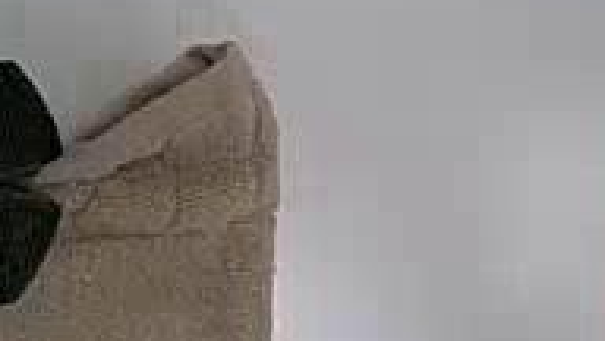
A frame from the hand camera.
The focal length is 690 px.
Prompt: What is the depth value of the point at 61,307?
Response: 22.6 cm.

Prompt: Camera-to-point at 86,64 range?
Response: 21.9 cm.

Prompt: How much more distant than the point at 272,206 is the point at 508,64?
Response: 11.6 cm.

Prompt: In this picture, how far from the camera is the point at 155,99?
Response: 23.2 cm.

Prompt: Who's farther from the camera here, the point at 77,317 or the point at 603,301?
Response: The point at 603,301.

